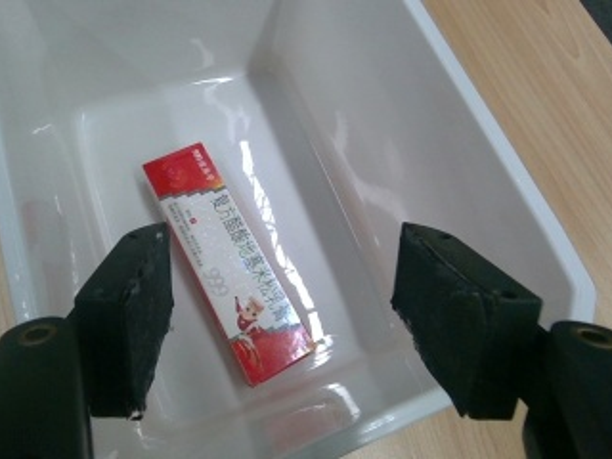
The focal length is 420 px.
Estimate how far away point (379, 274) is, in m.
0.265
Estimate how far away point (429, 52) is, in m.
0.175
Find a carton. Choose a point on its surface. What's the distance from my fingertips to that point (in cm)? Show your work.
Where the fingertips would meet: pixel (280, 253), depth ≈ 11.2 cm
Carton: pixel (232, 261), depth ≈ 23.5 cm
Forward = object depth − fingertip depth = 23.5 − 11.2 = 12.3 cm
Right of the fingertips ≈ -1.8 cm
Down from the fingertips ≈ 1.2 cm
Total distance = √(forward² + right² + down²) = √(12.3² + (-1.8)² + 1.2²) = 12.5 cm
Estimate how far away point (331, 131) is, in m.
0.282
